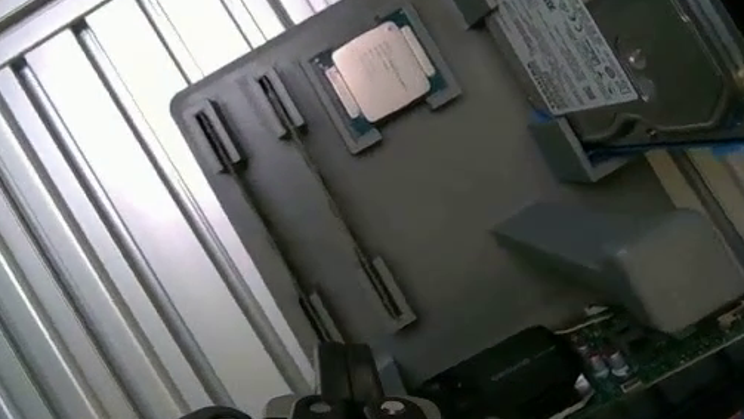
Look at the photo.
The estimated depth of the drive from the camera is 20.4 centimeters.
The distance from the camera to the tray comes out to 30.5 centimeters.
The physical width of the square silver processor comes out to 4.8 centimeters.
